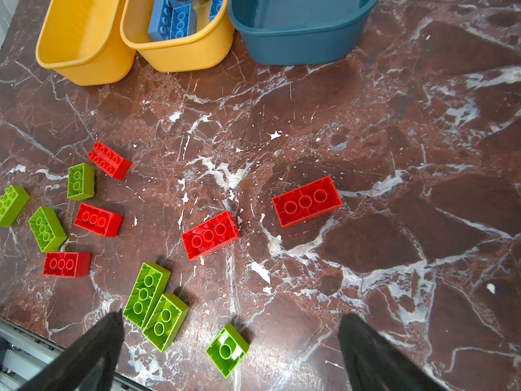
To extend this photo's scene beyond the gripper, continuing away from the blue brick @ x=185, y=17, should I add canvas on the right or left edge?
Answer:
right
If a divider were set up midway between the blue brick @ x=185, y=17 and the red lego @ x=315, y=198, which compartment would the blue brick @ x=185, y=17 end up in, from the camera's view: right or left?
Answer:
left
